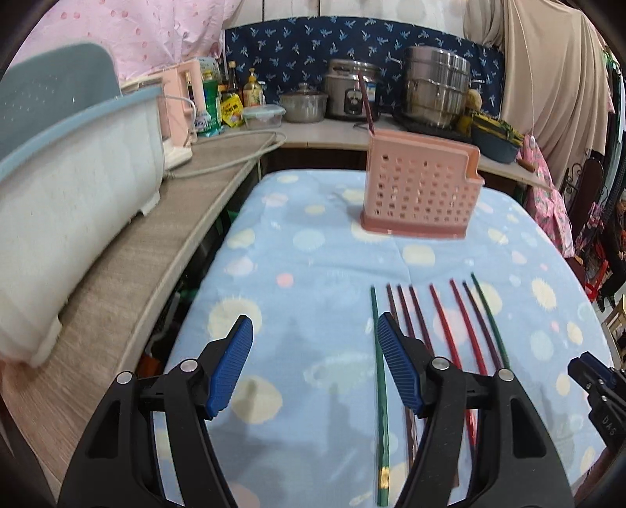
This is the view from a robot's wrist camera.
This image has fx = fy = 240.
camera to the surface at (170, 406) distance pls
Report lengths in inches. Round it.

It's about 2 in away.

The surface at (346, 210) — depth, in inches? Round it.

I'd say 16 in.

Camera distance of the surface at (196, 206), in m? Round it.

0.30 m from the camera.

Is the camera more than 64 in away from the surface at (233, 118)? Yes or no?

no

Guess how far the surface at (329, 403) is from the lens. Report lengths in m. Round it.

About 0.18 m from the camera.

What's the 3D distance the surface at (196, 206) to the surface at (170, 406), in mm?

Roughly 302 mm in a straight line.

